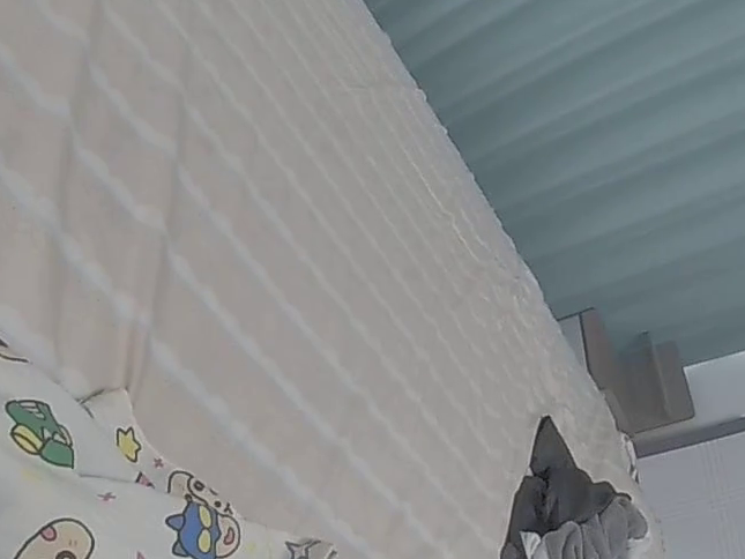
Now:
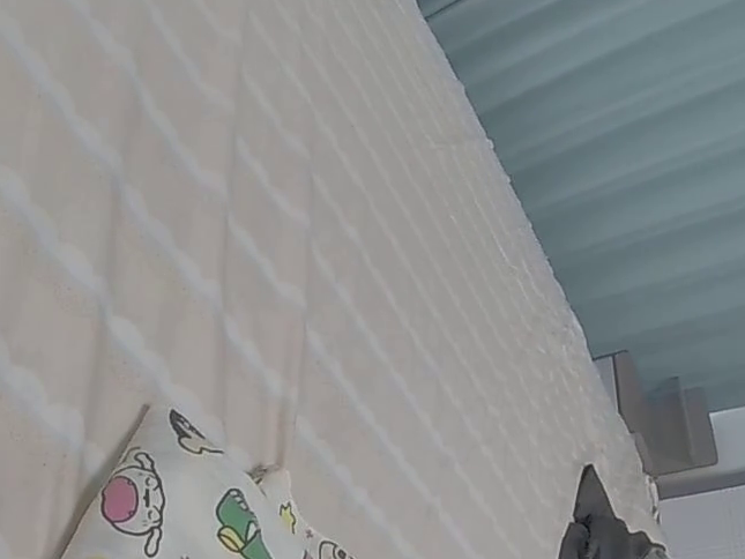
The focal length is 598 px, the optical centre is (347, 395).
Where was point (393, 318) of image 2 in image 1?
[286, 250]
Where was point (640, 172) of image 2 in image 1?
[586, 118]
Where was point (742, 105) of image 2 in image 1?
[685, 39]
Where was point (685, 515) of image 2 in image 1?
[664, 475]
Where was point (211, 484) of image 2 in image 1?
[5, 388]
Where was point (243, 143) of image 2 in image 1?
[97, 72]
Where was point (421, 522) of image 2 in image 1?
[323, 464]
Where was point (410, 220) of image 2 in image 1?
[313, 156]
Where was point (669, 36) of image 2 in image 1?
out of view
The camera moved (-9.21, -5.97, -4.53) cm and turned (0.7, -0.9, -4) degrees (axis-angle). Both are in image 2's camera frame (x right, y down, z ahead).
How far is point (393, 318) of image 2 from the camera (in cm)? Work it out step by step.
Match in image 1: (286, 250)
Lens distortion: small
Corrected for the turn = (286, 250) rotated by (-0.7, 0.9, 4) degrees = (306, 254)
Parallax in x = 306 − 393 = -87 px
Pixels from centre = 306 − 347 = -41 px
Depth = (focal length × move right − pixels from centre × move ahead) ÷ parallax = (598 × (-9.21) − (-41) × (-4.53)) ÷ (-87) = (-5507.58 − 185.73) ÷ (-87) = -5693.31 ÷ (-87) = 65.4 cm
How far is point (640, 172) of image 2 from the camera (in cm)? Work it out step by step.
Match in image 1: (586, 118)
Lens distortion: too large to triangulate
Depth ≈ 142.9 cm
